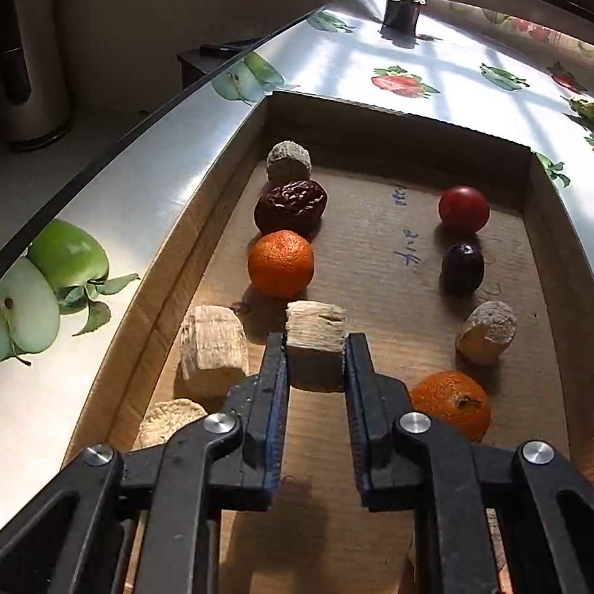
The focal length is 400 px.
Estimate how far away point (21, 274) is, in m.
0.156
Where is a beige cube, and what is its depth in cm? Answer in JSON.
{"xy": [317, 329], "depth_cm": 11.0}
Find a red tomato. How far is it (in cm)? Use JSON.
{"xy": [462, 204], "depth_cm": 21.9}
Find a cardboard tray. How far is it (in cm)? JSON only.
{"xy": [313, 567], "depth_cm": 10.6}
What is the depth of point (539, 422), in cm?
15.1
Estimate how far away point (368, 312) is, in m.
0.187
